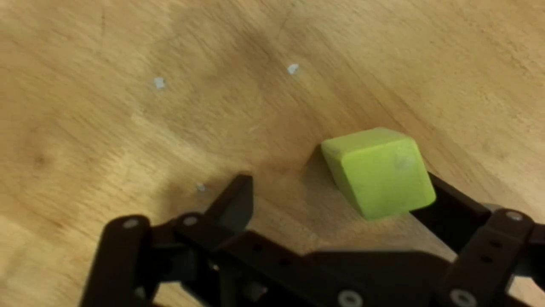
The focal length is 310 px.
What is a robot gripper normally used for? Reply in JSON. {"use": "grasping and holding objects"}
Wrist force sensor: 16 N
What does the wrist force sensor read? 16 N
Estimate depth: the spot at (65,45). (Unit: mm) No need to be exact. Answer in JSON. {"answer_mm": 136}
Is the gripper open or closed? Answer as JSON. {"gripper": "open"}
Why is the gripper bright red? The gripper isn't red; it's black.
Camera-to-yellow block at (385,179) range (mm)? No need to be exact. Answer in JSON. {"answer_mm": 120}
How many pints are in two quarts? Four pints
